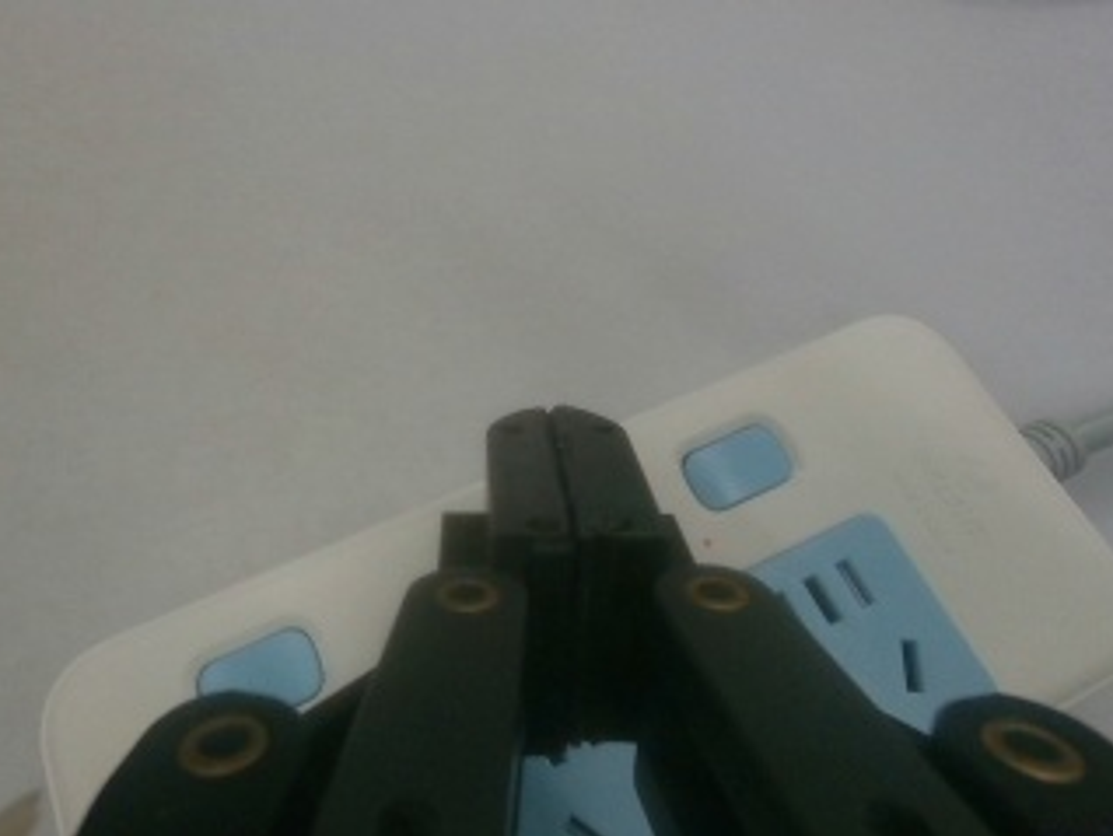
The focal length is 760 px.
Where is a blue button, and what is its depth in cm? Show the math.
Position in the image: (736, 463)
Endpoints: (725, 439), (751, 496)
Size in the image = √((751 − 725)² + (496 − 439)²) = 63 px
True size ≈ 1.1 cm
Depth = focal length × true size ÷ size in the image = 760 × 1.1 ÷ 63 = 13.3 cm
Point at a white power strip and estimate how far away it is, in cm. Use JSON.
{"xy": [852, 445], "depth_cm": 13.1}
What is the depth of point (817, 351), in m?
0.14
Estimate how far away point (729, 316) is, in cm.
17.6
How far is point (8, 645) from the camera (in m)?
0.14
